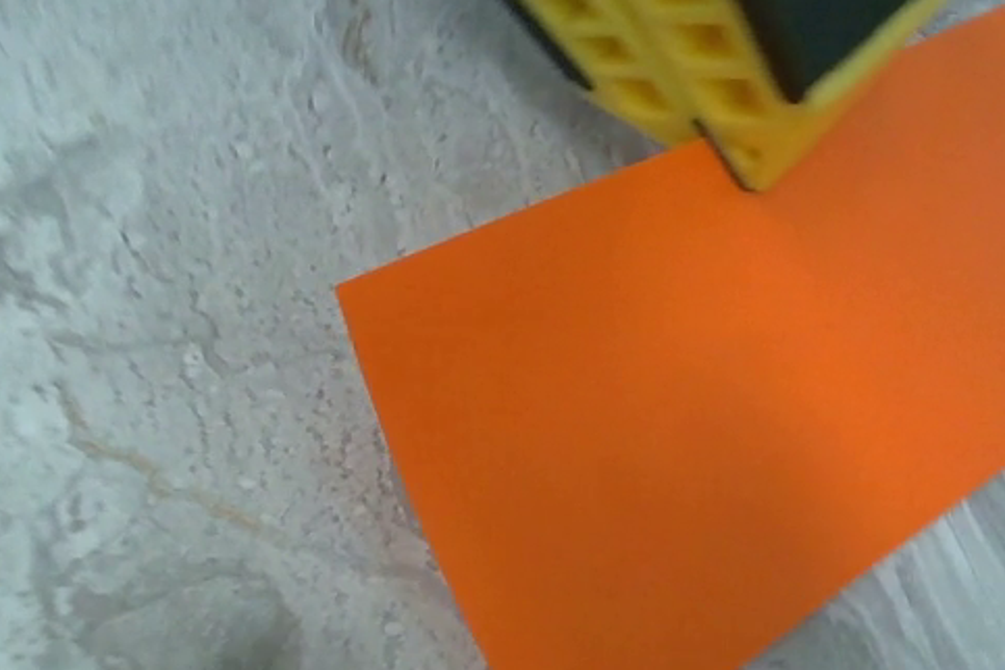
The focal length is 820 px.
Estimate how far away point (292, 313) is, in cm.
16.5
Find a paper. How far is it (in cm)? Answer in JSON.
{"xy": [731, 433], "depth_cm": 16.0}
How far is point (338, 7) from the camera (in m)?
0.19
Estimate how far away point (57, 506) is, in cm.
14.6
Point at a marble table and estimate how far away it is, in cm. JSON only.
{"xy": [86, 350], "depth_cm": 15.5}
